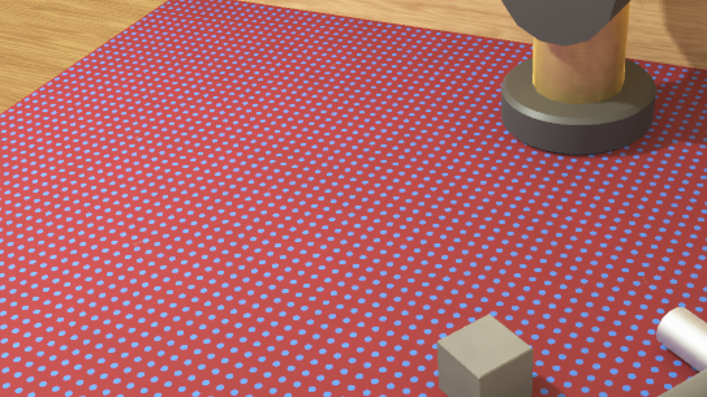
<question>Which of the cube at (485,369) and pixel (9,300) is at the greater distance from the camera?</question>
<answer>Pixel (9,300).</answer>
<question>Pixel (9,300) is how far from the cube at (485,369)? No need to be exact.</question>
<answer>That's roughly 363 mm.</answer>
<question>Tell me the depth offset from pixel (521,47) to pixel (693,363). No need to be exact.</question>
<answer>I'd say -387 mm.</answer>
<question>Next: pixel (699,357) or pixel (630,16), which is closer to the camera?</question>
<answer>Pixel (699,357), it seems.</answer>
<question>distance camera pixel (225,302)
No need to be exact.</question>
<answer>About 728 mm.</answer>
